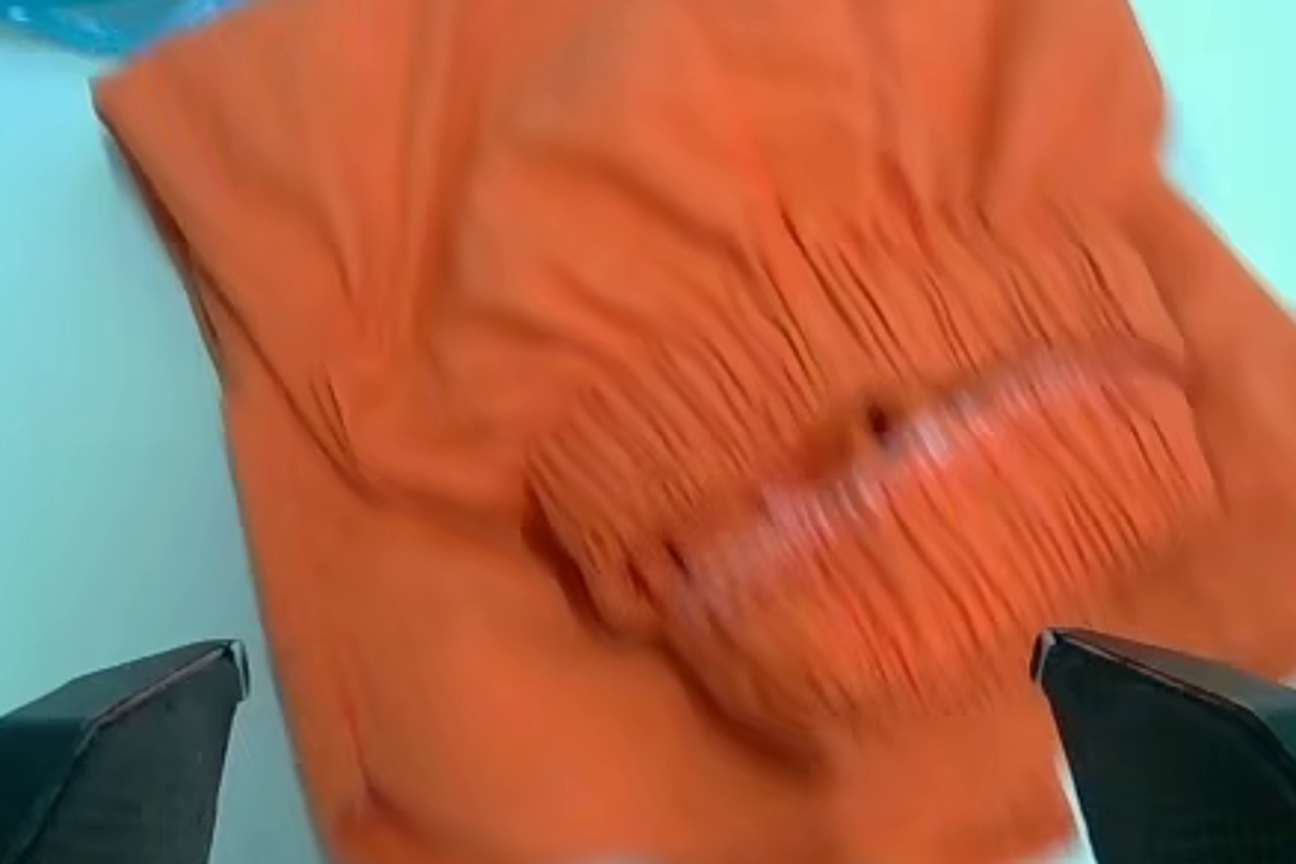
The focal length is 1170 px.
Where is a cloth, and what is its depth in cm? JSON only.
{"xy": [729, 335], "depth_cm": 17.5}
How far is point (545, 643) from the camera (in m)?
0.177
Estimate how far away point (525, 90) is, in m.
0.186
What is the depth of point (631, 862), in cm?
18.6
